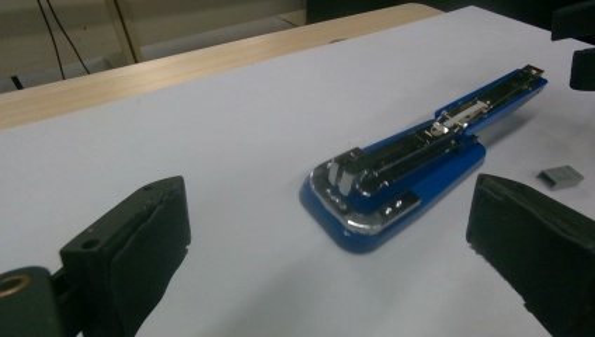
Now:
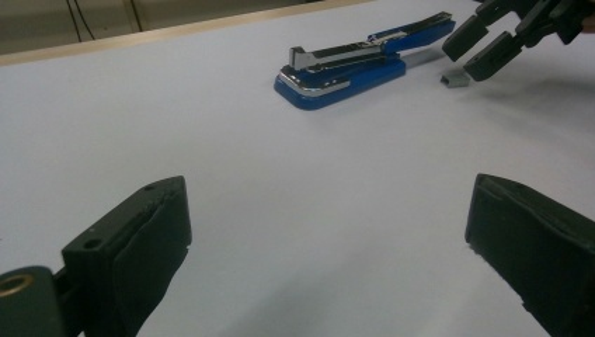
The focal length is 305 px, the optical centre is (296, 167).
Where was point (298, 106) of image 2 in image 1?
[343, 245]
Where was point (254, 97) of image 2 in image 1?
[272, 223]
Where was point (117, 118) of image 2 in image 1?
hidden
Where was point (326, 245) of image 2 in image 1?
out of view
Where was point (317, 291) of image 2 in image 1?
out of view
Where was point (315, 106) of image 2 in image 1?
[370, 247]
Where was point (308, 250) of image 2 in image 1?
out of view
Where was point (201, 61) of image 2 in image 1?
[189, 139]
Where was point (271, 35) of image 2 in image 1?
[286, 86]
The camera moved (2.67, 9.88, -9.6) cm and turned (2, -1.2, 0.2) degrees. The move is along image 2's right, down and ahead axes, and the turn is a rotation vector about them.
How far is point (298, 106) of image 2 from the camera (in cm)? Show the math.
Same point in image 1: (343, 245)
Lens distortion: small
Without the rotation = (343, 245) rotated by (-2, 1.2, -0.2) degrees = (350, 257)
Parallax in y = 257 - 106 = 151 px
Pixels from centre = 257 - 167 = 90 px
Depth = (focal length * move down - pixels from centre * move ahead) / parallax = (305 * 9.88 - 90 * (-9.6)) / 151 = (3013.4 - (-864)) / 151 = 3877.4 / 151 = 25.7 cm
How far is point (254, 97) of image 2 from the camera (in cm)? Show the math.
Same point in image 1: (272, 223)
Lens distortion: small
Without the rotation = (272, 223) rotated by (-2, 1.2, -0.2) degrees = (278, 234)
Parallax in y = 234 - 97 = 137 px
Pixels from centre = 234 - 167 = 67 px
Depth = (focal length * move down - pixels from centre * move ahead) / parallax = (305 * 9.88 - 67 * (-9.6)) / 137 = (3013.4 - (-643.2)) / 137 = 3656.6 / 137 = 26.7 cm
